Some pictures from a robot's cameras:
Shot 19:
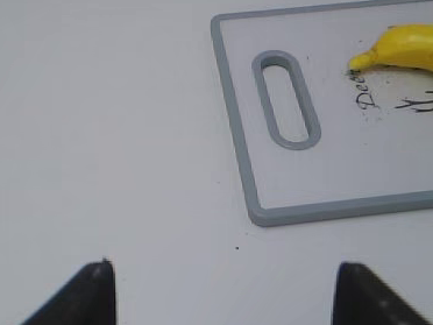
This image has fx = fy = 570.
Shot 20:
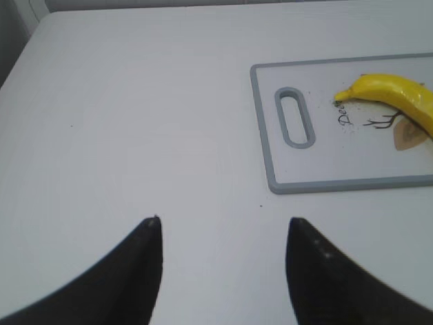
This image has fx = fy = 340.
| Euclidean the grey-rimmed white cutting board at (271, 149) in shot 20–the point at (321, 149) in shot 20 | 2.3 inches. |
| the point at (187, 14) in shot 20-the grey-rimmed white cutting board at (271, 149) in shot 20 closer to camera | The grey-rimmed white cutting board at (271, 149) in shot 20. |
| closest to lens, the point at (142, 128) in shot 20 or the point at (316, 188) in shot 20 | The point at (316, 188) in shot 20. |
